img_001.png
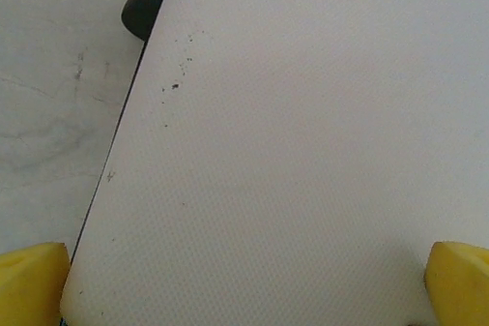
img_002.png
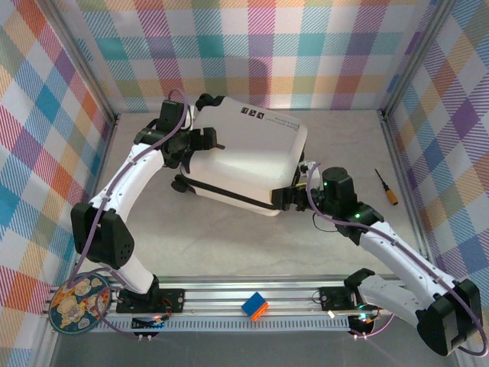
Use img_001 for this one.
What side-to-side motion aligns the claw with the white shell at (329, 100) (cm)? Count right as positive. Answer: 2.1
